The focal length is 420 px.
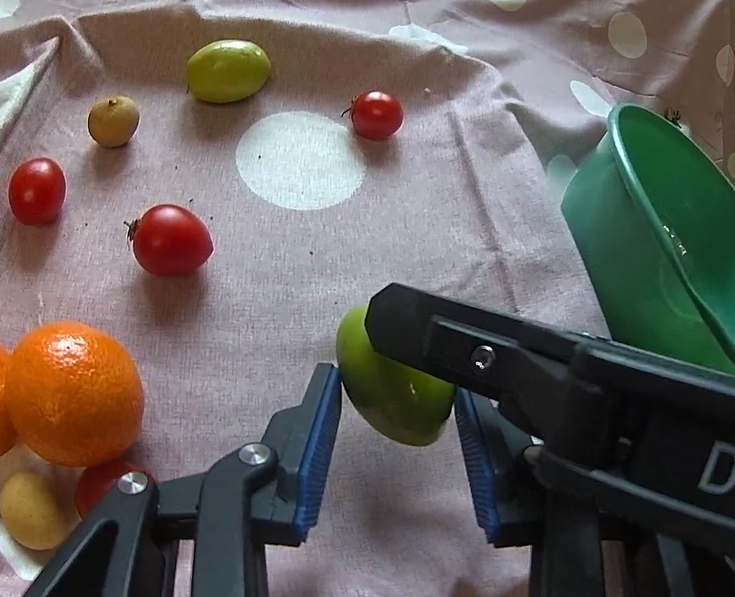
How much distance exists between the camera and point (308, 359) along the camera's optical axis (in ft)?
0.514

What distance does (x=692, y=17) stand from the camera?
0.350m

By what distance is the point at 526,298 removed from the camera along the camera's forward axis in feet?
0.582

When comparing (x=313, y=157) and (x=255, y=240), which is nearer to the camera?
(x=255, y=240)

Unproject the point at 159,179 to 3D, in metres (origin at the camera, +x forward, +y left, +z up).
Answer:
(0.171, 0.098, 0.053)

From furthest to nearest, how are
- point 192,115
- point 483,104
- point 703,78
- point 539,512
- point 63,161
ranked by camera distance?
point 703,78, point 483,104, point 192,115, point 63,161, point 539,512

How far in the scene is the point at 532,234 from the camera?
0.619 ft

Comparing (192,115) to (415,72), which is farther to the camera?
(415,72)

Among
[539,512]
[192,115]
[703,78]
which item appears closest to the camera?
[539,512]

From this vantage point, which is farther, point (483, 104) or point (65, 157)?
point (483, 104)

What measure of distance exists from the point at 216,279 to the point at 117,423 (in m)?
0.076

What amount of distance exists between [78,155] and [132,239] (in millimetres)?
77

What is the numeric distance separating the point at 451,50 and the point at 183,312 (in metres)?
0.228

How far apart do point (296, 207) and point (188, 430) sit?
0.354ft

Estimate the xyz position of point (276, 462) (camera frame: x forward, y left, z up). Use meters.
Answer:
(0.082, 0.020, -0.035)

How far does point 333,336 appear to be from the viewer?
0.164 meters

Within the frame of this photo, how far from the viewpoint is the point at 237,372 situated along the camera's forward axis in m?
0.146

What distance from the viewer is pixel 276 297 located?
0.539ft

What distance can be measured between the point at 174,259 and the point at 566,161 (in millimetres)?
263

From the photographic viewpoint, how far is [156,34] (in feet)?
0.597

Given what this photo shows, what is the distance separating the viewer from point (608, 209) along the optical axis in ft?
0.529

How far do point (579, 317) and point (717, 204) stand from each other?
0.668ft

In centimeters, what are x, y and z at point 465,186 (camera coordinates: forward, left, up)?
(20.8, -5.1, 5.9)
